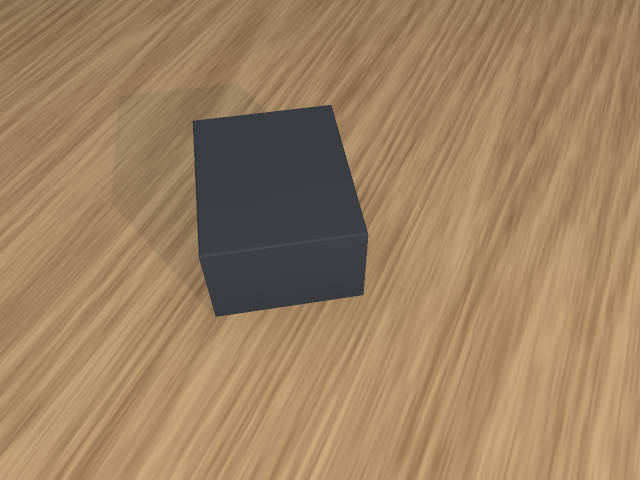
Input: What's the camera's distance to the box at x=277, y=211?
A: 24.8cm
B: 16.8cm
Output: A: 24.8cm
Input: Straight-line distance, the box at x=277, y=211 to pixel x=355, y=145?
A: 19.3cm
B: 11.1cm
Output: B: 11.1cm
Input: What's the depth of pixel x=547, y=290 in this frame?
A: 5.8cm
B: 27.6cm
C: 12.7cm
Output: B: 27.6cm
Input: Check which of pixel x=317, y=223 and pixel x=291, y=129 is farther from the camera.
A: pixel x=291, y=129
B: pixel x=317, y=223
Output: A: pixel x=291, y=129
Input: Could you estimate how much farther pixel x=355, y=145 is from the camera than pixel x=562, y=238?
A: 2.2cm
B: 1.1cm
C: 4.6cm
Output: C: 4.6cm
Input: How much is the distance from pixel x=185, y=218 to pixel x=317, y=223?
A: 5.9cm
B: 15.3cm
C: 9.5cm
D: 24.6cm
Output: C: 9.5cm
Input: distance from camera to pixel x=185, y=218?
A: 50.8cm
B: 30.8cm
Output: B: 30.8cm
